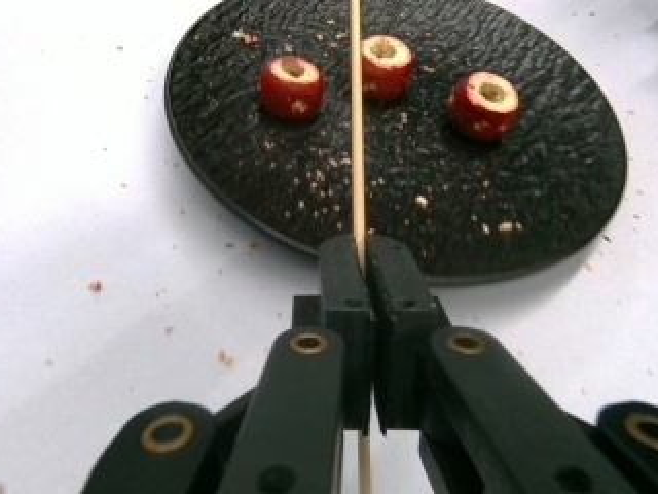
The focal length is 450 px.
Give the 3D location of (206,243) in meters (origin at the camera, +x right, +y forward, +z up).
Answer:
(-0.048, 0.171, 0.001)

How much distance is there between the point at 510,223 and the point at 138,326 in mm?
143

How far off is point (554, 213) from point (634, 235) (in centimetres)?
5.3

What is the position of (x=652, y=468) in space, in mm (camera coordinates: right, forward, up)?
(37, 53, -25)

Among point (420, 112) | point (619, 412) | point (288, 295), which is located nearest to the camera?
point (619, 412)

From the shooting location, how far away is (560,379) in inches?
6.28

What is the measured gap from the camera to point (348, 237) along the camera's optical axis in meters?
0.109

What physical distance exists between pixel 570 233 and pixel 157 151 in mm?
173

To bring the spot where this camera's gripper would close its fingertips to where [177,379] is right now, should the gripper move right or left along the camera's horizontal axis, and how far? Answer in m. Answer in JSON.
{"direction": "left", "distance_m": 0.055}

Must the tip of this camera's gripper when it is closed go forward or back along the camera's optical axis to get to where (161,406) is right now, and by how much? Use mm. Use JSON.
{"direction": "back", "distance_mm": 52}

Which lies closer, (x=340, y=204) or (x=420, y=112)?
(x=340, y=204)

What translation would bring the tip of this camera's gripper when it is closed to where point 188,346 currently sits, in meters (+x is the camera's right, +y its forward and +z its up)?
(-0.053, 0.035, -0.027)

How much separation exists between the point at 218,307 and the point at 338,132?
9.7 centimetres

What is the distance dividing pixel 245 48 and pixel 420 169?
0.106m

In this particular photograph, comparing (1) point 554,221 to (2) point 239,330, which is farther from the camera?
(1) point 554,221

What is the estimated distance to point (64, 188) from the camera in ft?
0.580

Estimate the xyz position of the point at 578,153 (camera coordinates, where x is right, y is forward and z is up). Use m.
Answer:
(0.112, 0.204, 0.042)

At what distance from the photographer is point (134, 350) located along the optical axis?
0.474ft

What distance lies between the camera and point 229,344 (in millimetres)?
150

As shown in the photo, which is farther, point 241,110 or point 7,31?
point 7,31

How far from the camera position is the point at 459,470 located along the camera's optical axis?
67 mm

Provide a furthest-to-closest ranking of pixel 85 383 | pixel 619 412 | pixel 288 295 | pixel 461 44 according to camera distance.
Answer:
pixel 461 44
pixel 288 295
pixel 85 383
pixel 619 412

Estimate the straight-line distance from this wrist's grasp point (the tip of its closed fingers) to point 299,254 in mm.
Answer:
64

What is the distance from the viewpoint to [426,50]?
247mm

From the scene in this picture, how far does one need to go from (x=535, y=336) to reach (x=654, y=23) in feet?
0.946

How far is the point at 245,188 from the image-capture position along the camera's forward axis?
16.3 cm

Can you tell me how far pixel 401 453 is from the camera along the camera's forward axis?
0.437 feet
